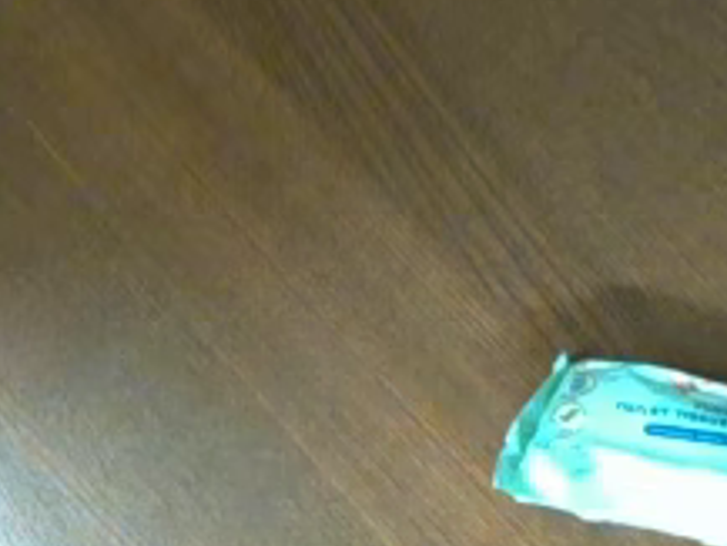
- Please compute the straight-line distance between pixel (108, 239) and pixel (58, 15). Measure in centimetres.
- Estimated: 12.2cm.
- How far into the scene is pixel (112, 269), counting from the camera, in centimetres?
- It's about 49.5cm away.
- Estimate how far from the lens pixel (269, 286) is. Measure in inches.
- The depth is 18.9in.
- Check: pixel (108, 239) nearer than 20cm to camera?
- No.
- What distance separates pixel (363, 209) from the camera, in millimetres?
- 482mm from the camera.
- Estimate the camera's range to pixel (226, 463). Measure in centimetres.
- I'd say 45.9cm.
